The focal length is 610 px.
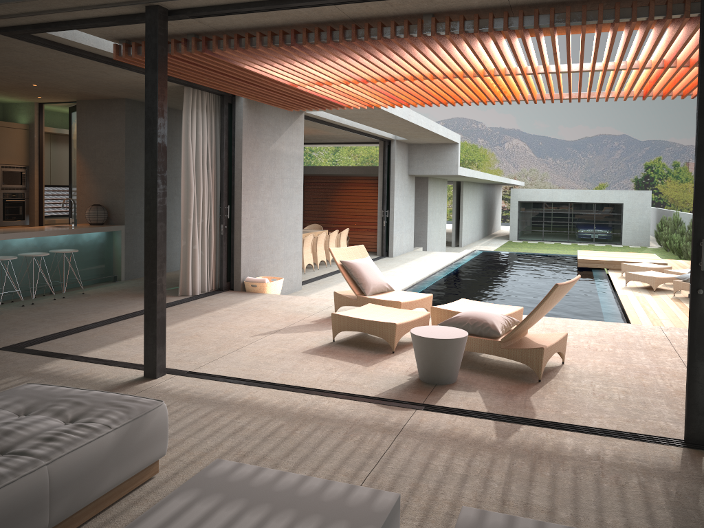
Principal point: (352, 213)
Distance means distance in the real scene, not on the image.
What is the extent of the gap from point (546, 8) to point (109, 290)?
714 cm

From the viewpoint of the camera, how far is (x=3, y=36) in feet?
19.2

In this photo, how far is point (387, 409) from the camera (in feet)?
14.0

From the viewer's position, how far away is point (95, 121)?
394 inches

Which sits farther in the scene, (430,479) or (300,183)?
(300,183)

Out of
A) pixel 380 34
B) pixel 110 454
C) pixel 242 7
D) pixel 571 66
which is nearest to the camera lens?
pixel 110 454

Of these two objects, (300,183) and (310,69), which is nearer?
(310,69)

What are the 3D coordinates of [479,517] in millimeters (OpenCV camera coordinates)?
(504, 1202, 2399)

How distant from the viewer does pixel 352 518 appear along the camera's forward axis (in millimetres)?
2377

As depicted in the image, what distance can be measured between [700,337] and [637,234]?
29.3 meters

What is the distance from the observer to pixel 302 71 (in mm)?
6451

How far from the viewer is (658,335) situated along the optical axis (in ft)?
22.1

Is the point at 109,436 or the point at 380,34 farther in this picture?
the point at 380,34

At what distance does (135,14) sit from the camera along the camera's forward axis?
4987 millimetres

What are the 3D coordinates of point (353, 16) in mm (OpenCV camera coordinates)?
(8, -1605, 4953)

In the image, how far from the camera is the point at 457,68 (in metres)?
6.34

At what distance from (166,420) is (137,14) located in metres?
3.35

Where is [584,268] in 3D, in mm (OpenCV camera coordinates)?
(5836, 1391, 15236)

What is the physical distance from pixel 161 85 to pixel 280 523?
352 centimetres

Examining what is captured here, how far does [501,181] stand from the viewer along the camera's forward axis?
28.3 meters

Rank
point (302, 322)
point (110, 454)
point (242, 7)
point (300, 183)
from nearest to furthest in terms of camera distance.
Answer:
point (110, 454), point (242, 7), point (302, 322), point (300, 183)

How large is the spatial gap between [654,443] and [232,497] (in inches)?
105

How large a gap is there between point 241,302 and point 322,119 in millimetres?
5099
